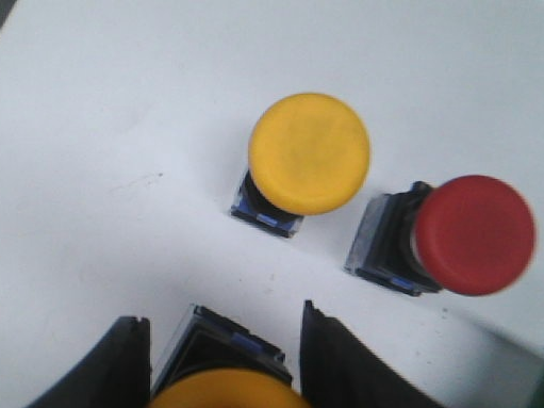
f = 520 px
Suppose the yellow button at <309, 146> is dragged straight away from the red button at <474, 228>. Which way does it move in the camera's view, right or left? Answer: left
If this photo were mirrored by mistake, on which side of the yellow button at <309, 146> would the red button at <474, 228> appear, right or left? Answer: left
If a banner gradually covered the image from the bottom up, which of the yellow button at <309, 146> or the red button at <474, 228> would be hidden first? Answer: the red button
